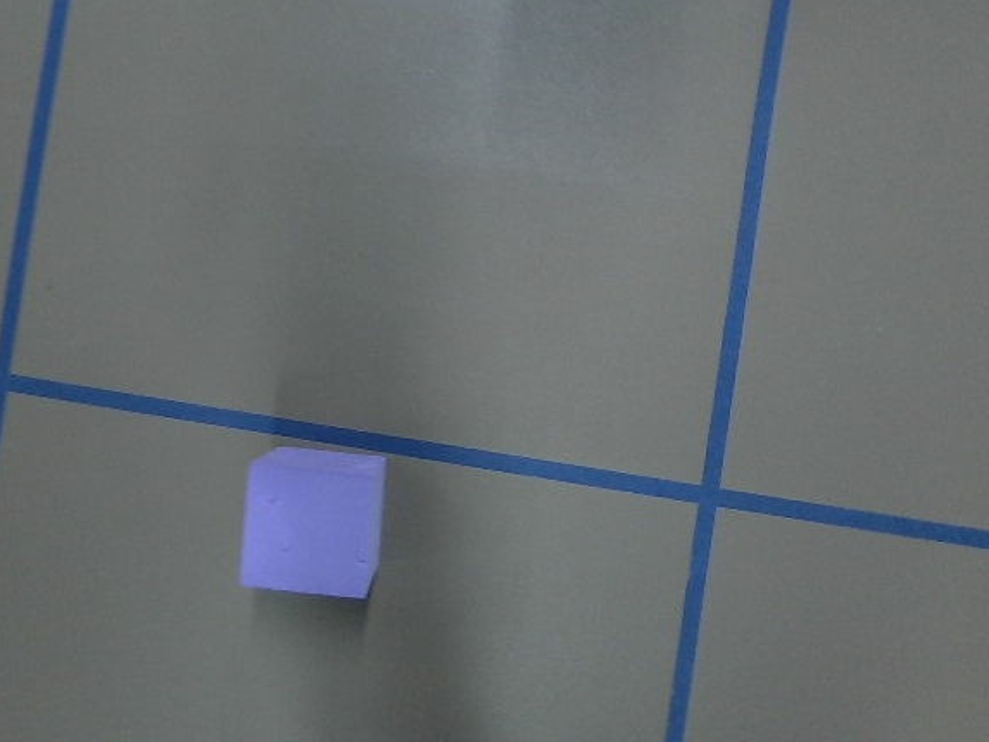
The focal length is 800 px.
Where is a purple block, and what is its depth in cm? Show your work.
Position in the image: (311, 501)
Edges: (246, 516), (380, 527)
Size in the image = sqrt((380 - 246)^2 + (527 - 516)^2) = 134 px
Actual size ≈ 6.7 cm
Distance = focal length * actual size / size in the image = 800 * 6.7 / 134 = 40.0 cm
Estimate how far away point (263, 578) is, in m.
0.394
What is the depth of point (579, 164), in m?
0.475
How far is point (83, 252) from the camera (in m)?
0.486
